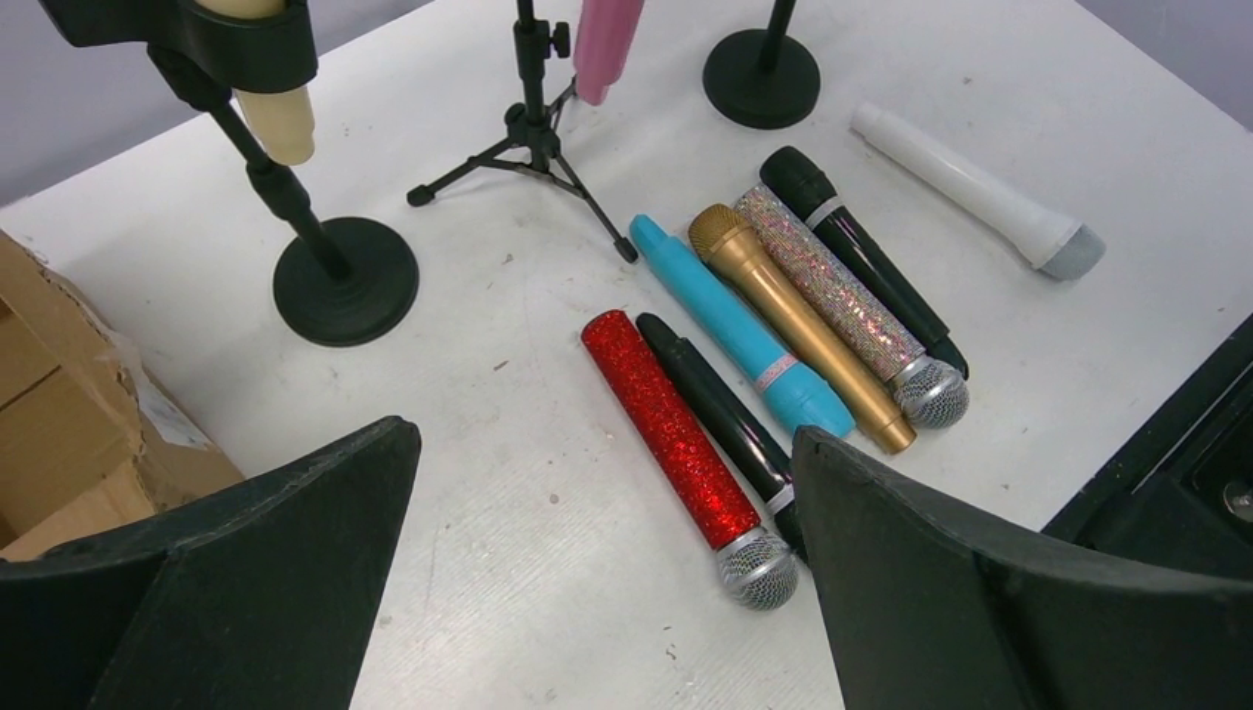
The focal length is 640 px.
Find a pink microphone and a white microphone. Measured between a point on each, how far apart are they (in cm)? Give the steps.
Pink microphone: pixel (606, 45), depth: about 36.2 cm
White microphone: pixel (1055, 240), depth: about 50.8 cm
Difference in the image plane: about 36.6 cm
Depth difference = 50.8 - 36.2 = 14.6 cm
Straight-line distance = sqrt(difference in the image plane^2 + depth difference^2) = sqrt(36.6^2 + 14.6^2) = 39.4 cm
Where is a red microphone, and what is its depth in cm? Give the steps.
Location: (754, 555)
Edges: (606, 313), (780, 605)
Size in pixels = sqrt((780 - 606)^2 + (605 - 313)^2) = 340 px
Real size: about 23.2 cm
Distance from the camera = focal length * real size / size in pixels = 640 * 23.2 / 340 = 43.7 cm
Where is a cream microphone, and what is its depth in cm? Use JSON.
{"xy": [275, 111], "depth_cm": 29.7}
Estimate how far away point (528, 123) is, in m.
0.484
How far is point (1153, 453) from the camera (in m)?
0.493
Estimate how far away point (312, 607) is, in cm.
10.2
